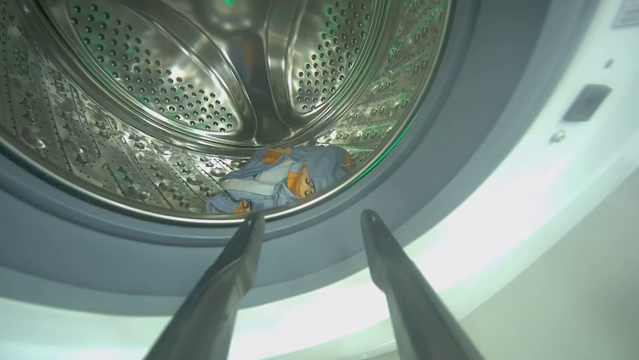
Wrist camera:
What's the camera's distance to the surface at (290, 284)?
17.1 centimetres
Please identify which of the surface at (294, 258) and the surface at (296, 295) is nearest the camera.
the surface at (296, 295)
please estimate depth for the surface at (471, 298)
19.4 centimetres
How far is it from the surface at (294, 258) over to the surface at (471, 298)?
14.6 centimetres
How far would I have to move to get from the surface at (296, 295) to the surface at (290, 284) in a straight line?
0.9 centimetres
